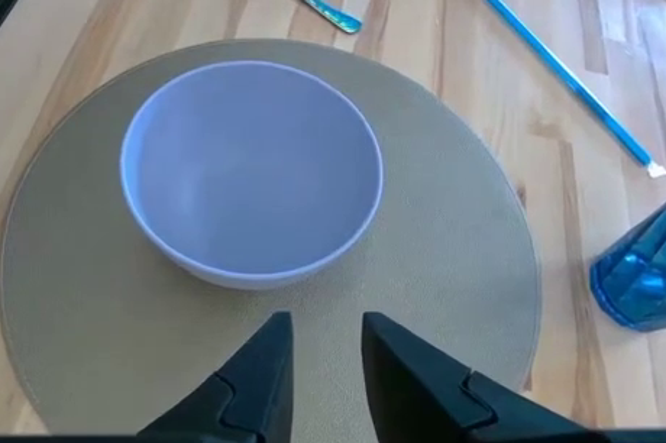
How much should the claw move across and up or down to aim at the bowl near (252,157), in m? A rough figure will do. Number only. Use signs: + is left and up.
(+0.04, +0.00)
camera to the bowl near (252,157) distance pls
Use m. A rough figure will do. Number only.
0.33
